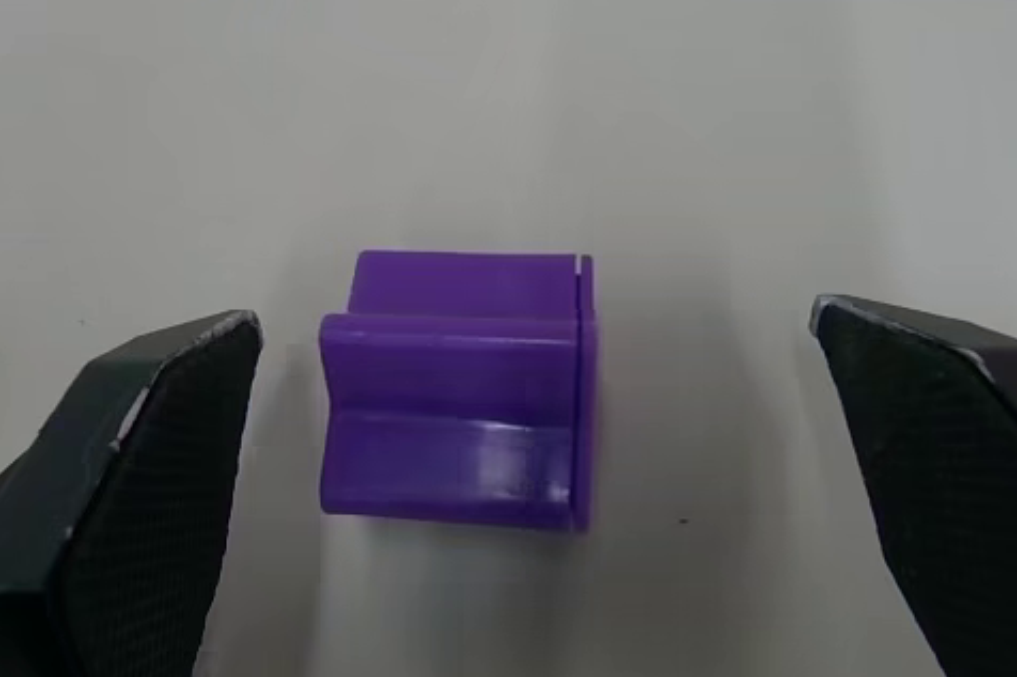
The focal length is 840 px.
Give your best guess for how wide the purple block at (460,355) is. Answer: Approximately 1 inch.
please estimate depth for the purple block at (460,355) Answer: Roughly 4 inches from the viewpoint.
